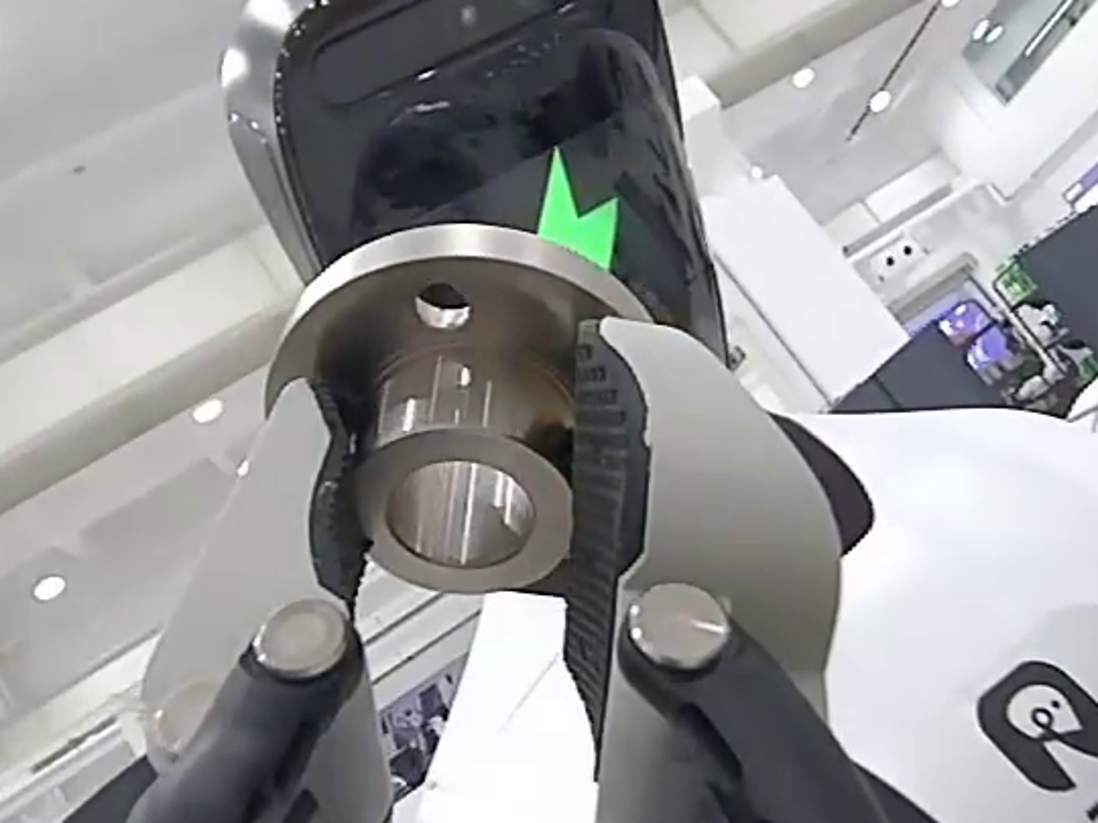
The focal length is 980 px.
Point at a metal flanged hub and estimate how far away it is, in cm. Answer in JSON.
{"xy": [444, 332], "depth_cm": 13.3}
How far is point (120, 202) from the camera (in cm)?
469.5
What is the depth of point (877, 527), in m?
0.317
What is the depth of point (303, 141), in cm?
31.1
